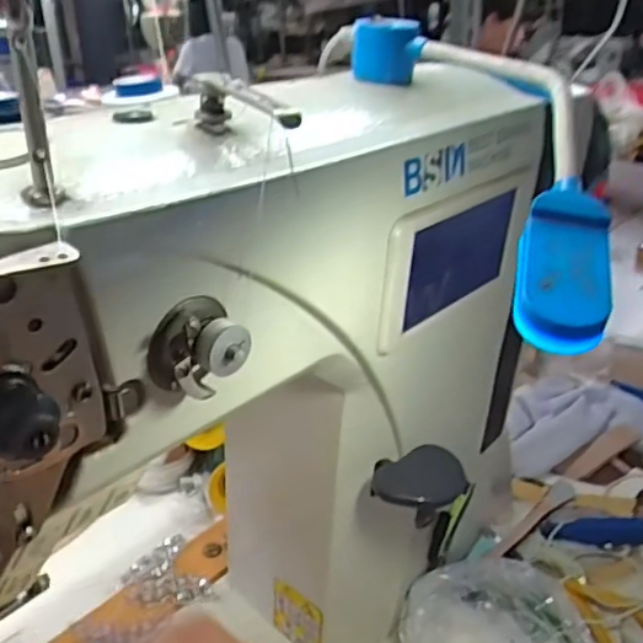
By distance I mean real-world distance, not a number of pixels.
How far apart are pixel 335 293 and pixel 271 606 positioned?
0.32 m

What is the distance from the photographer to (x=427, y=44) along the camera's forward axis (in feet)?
1.29

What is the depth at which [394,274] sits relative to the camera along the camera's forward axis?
1.203 ft

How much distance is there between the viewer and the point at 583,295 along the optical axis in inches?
8.35

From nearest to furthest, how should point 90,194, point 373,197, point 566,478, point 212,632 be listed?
point 90,194, point 373,197, point 212,632, point 566,478

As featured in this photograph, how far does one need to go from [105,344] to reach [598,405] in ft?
2.21

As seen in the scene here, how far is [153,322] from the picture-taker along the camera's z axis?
0.27 m

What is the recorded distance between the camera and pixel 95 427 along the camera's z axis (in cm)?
26.5

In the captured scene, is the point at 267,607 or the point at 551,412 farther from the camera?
the point at 551,412

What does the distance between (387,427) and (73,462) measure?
0.740ft

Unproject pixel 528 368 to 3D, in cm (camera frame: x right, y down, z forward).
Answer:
(26.8, 6.1, 91.9)

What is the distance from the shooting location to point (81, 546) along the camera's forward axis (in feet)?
2.27

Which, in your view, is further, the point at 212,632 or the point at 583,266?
the point at 212,632

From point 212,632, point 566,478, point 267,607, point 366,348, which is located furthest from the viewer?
point 566,478

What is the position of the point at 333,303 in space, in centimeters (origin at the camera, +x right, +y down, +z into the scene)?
(0.6, -0.9, 34.6)

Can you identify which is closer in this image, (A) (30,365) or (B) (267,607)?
(A) (30,365)

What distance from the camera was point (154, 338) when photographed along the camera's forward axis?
27.0 centimetres

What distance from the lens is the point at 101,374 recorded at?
0.26 m

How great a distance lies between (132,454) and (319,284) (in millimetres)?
115

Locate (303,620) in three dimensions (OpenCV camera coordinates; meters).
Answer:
(-0.014, 0.225, 0.534)

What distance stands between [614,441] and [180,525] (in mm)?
456

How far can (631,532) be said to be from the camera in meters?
0.63

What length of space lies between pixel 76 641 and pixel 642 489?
53.9cm
